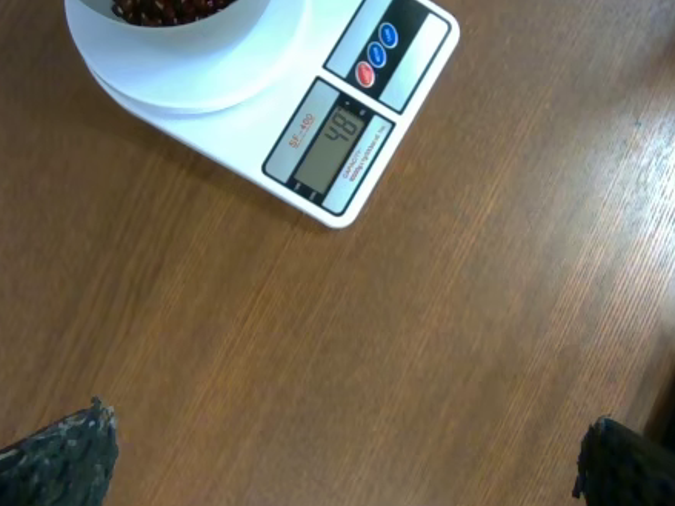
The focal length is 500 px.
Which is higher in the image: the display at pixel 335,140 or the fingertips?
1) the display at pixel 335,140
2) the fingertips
1) the display at pixel 335,140
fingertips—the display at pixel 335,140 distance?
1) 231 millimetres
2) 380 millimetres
1) 231 millimetres
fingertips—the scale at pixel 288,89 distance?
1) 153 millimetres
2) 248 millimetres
2) 248 millimetres
